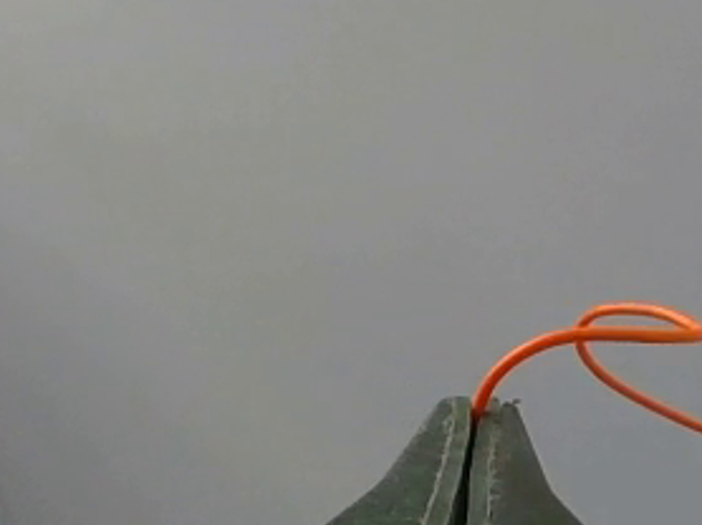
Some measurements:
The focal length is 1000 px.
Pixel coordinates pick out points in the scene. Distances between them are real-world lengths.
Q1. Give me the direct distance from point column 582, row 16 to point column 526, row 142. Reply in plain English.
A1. approx 106 mm

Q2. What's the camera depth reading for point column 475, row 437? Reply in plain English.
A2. Roughly 124 mm from the viewpoint.

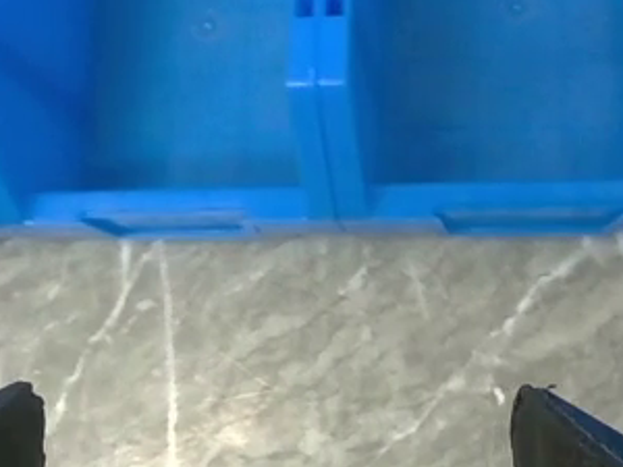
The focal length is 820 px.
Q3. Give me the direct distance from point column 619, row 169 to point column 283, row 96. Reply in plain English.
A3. approx 162 mm

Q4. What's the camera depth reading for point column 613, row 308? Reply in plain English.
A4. Roughly 363 mm from the viewpoint.

